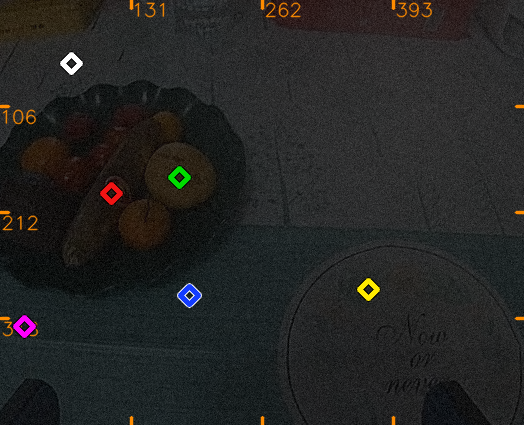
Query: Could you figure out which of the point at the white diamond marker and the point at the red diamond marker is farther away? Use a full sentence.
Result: Between the point at the white diamond marker and the point at the red diamond marker, the more distant from the lens is the point at the white diamond marker.
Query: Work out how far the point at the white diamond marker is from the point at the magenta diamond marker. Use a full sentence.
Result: The vector from the point at the white diamond marker to the point at the magenta diamond marker has a length of 34.7 cm.
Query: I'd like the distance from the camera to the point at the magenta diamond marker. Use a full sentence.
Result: In camera coordinates, the point at the magenta diamond marker has a depth of 31.4 cm.
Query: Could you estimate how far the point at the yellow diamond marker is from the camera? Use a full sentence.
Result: The distance between the lens and the point at the yellow diamond marker is 35.3 cm.
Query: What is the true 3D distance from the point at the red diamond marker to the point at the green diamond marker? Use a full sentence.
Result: The vector from the point at the red diamond marker to the point at the green diamond marker has a length of 5.5 cm.
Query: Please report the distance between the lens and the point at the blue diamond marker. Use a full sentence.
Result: From the lens, the point at the blue diamond marker is about 34.0 cm away.
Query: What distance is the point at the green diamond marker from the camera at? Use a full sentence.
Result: Seen from the camera, the point at the green diamond marker lies at a depth of 34.7 cm.
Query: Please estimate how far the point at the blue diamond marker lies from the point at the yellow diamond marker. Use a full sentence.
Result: The straight-line distance between the point at the blue diamond marker and the point at the yellow diamond marker is 13.8 cm.
